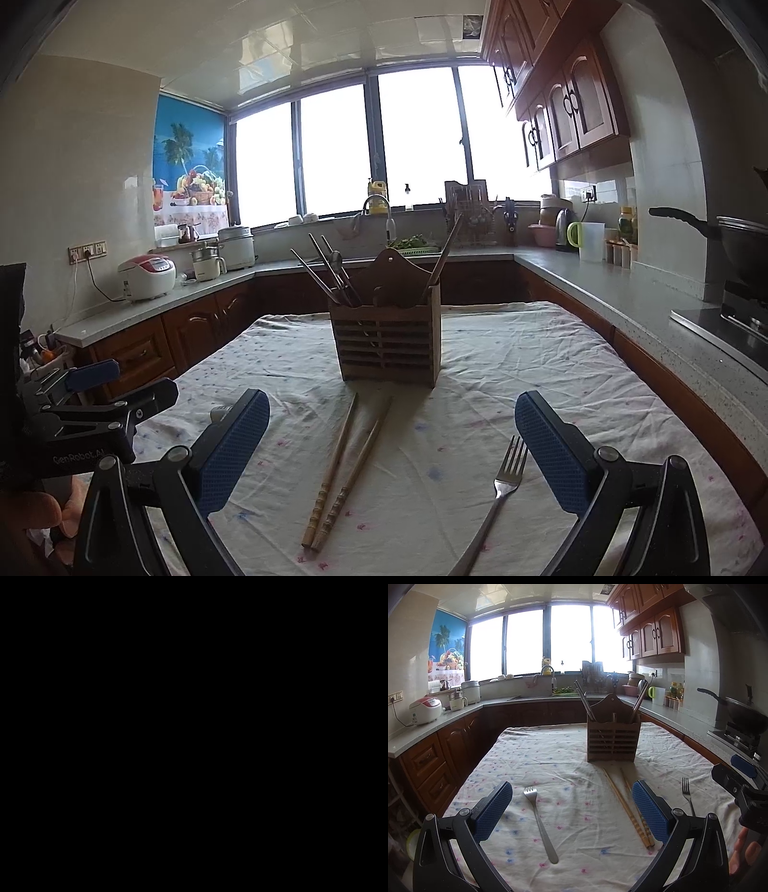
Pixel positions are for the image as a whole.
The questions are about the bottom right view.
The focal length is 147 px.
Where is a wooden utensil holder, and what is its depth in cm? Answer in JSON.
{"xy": [613, 740], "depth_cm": 38.5}
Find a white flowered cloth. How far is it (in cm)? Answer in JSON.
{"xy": [553, 764], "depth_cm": 40.2}
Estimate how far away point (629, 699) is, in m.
1.365
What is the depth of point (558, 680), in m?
1.800
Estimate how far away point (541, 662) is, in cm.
188.7
